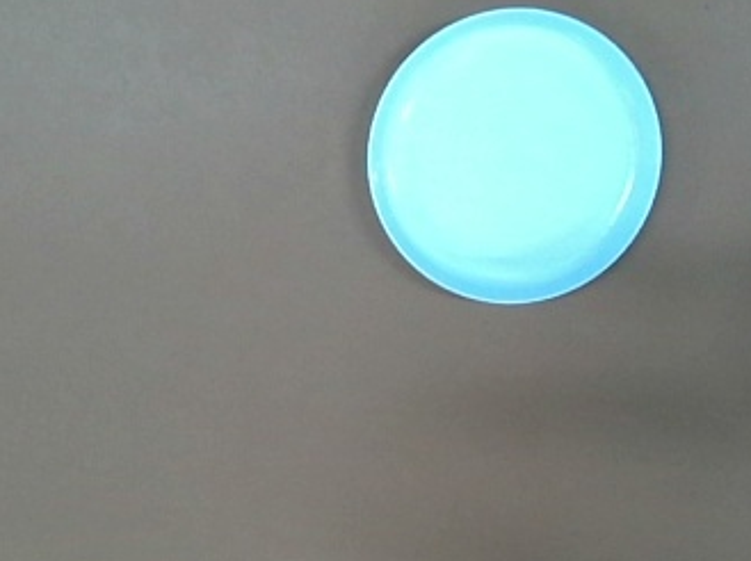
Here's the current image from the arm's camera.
Prompt: Please work out how wide the blue plate is.
Response: 185 mm

